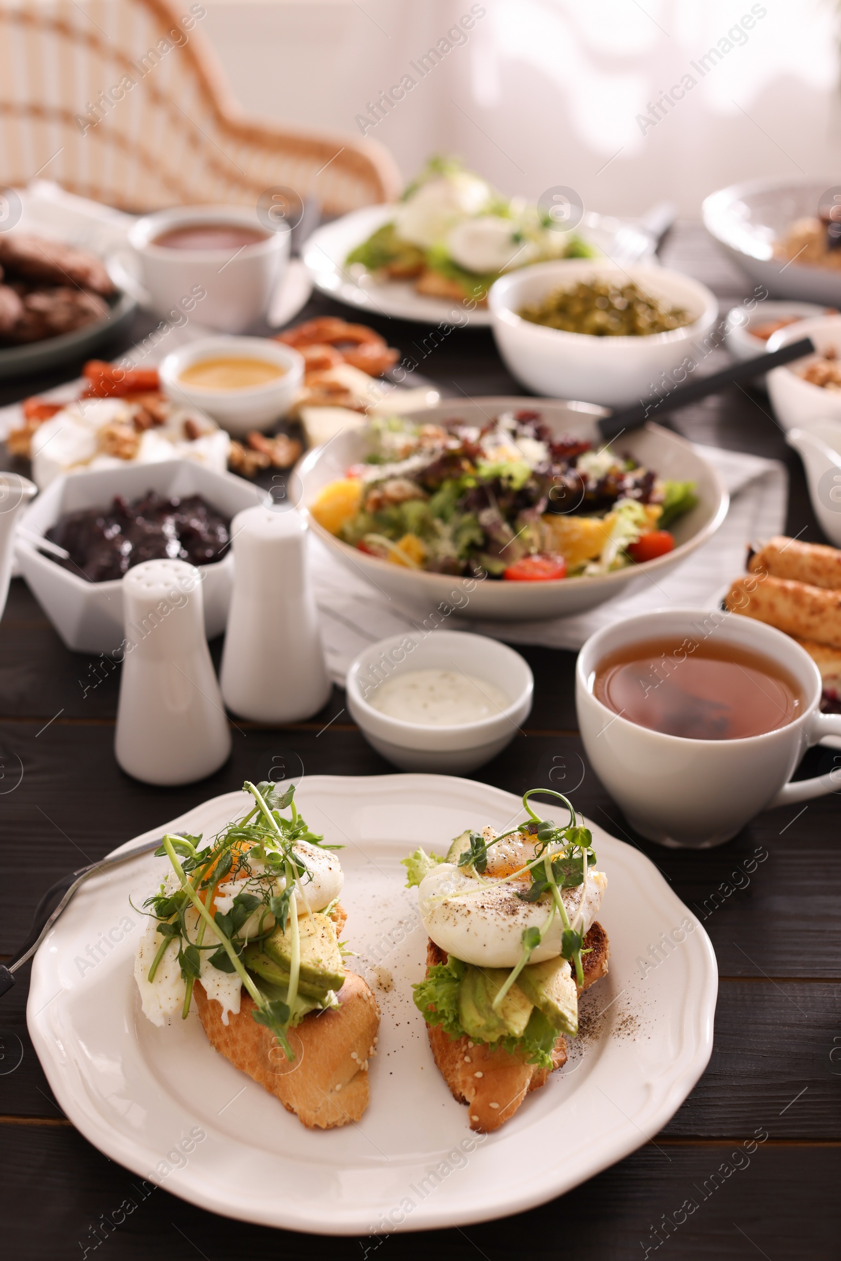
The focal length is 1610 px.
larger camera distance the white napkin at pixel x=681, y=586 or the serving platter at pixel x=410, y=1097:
the white napkin
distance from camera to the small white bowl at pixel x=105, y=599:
79 cm
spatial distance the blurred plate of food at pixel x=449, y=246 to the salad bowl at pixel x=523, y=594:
45 cm
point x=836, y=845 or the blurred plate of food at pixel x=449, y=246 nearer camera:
point x=836, y=845
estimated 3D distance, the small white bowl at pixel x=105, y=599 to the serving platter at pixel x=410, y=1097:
30 cm
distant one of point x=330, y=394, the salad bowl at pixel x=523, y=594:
point x=330, y=394
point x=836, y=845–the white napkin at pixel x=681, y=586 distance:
21 cm
